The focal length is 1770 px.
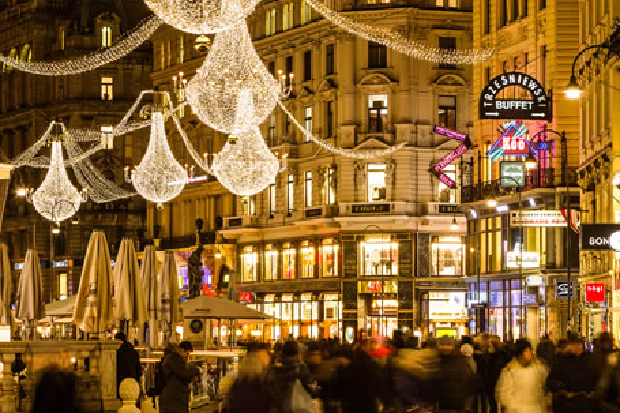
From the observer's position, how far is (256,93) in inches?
3002

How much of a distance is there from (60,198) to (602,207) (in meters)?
21.7

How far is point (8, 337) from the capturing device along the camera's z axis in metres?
26.2

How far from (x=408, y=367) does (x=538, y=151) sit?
50307 mm

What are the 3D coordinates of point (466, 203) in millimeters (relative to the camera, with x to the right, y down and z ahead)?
(6692, -116, 75999)

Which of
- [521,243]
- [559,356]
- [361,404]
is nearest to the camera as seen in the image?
[361,404]

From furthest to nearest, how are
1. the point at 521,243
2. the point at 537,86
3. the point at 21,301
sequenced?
the point at 521,243 → the point at 537,86 → the point at 21,301

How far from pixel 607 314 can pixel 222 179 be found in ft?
71.0

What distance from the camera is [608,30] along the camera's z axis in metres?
56.6

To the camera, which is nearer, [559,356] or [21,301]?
[559,356]

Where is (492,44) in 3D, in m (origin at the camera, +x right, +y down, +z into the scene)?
(7.77, -6.91, 75.82)

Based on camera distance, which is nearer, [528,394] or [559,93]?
[528,394]

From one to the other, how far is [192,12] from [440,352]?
1040 centimetres

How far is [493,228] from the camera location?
74.7m

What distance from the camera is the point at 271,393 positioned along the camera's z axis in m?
17.4

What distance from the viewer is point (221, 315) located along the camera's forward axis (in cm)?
4522

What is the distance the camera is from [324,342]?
26.0 meters

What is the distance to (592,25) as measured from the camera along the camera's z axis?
61.5m

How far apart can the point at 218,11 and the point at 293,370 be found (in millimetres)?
13164

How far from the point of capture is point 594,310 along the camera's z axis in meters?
59.6

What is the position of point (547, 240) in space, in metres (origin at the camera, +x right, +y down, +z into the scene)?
(9.12, 1.31, 68.58)

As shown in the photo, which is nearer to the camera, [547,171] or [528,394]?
[528,394]

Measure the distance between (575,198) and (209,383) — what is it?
89.2ft
